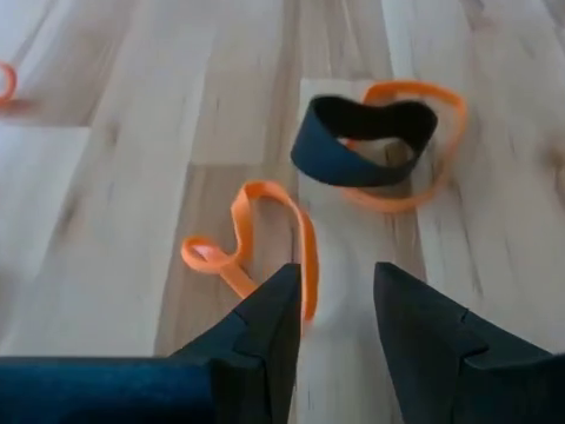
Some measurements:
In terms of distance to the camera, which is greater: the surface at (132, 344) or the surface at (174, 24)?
the surface at (174, 24)
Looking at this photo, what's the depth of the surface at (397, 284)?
0.087 m
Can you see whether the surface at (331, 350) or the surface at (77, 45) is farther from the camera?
the surface at (77, 45)
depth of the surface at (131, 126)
0.165 m
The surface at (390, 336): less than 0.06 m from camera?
no
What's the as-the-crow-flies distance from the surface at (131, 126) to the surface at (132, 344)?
0.091 m
